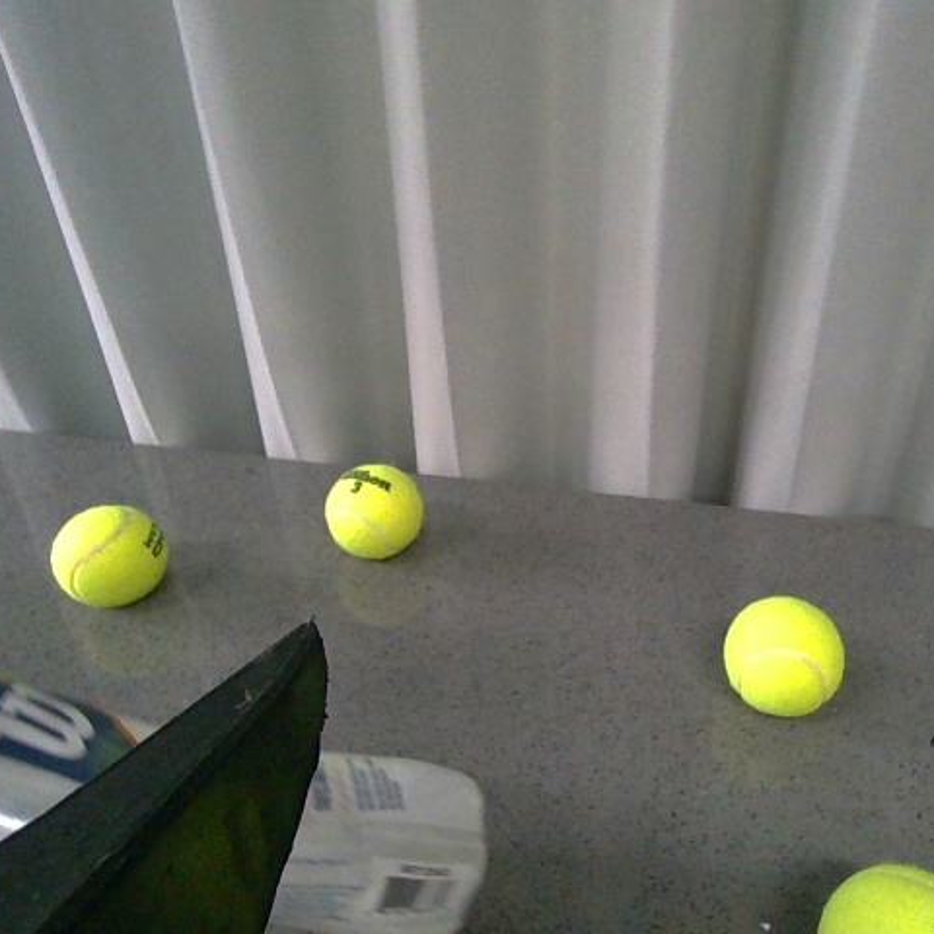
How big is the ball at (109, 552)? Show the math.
True span ≈ 6.7 cm
Opposite edges: (109, 504), (109, 606)
Apparent span = 606 − 504 = 102 px
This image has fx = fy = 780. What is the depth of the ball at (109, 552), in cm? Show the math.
Depth = focal length × true span / apparent span = 780 × 6.7 / 102 = 51.2 cm
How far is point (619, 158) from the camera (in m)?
0.526
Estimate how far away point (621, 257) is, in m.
0.560
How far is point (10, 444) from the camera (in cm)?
72.2
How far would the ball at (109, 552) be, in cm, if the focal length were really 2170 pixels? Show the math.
Depth = focal length × true span / apparent span = 2170 × 6.7 / 102 = 142.5 cm
